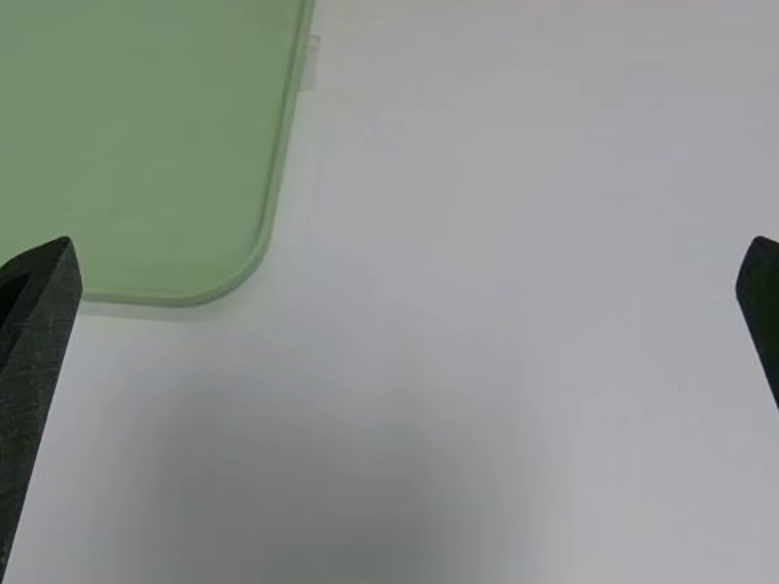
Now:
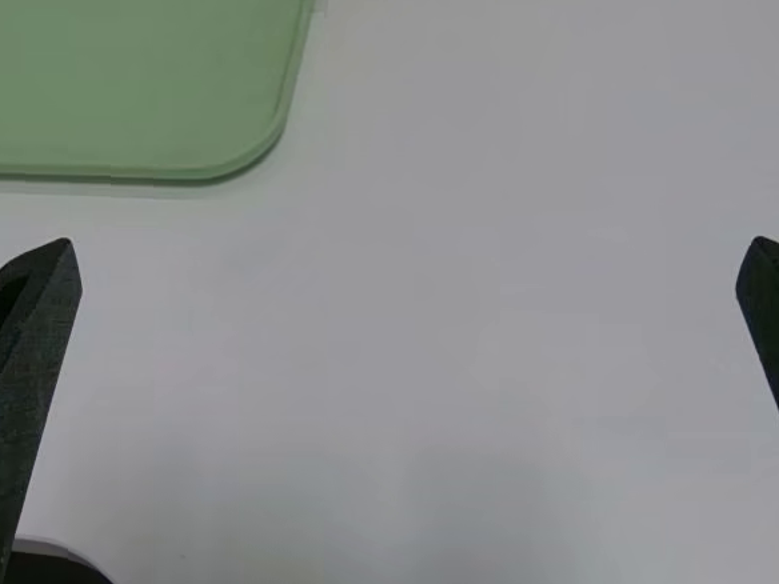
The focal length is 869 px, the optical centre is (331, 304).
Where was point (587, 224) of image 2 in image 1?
[583, 367]
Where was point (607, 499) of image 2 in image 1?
out of view
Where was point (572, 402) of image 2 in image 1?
[558, 579]
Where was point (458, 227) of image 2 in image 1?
[449, 367]
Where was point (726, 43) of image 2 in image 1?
[744, 139]
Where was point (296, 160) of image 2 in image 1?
[283, 277]
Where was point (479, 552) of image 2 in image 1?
out of view
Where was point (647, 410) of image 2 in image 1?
out of view
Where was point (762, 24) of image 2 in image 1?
out of view
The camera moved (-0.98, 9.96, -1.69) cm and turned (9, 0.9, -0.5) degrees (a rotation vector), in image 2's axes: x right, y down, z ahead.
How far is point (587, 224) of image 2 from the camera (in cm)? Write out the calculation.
Match in image 1: (583, 367)
Lens distortion: small
Corrected for the turn = (583, 367) rotated by (-9, -0.9, 0.5) degrees = (573, 509)
Shift in y = 509 - 224 = 285 px
Pixels from centre = 509 - 304 = 205 px
Depth = (focal length × move down - pixels from centre × move ahead) / shift = (869 × 9.96 - 205 × (-1.69)) / 285 = (8655.24 - (-346.45)) / 285 = 9001.69 / 285 = 31.6 cm
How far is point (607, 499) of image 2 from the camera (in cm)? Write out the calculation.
Match in image 1: out of view, so can't triangulate
Depth ≈ 25.8 cm
